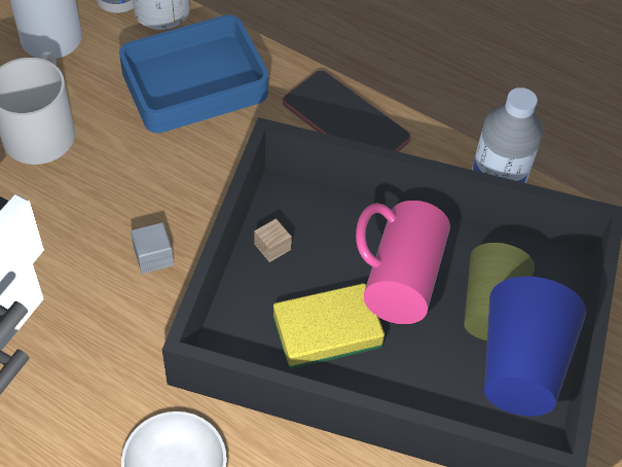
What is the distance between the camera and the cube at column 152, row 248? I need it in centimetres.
113.9
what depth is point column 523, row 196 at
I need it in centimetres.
115.6
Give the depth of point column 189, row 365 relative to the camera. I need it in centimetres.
104.1
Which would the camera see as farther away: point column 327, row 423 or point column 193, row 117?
point column 193, row 117
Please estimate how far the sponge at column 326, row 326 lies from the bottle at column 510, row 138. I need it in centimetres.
27.4
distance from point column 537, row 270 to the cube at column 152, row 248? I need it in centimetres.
41.1
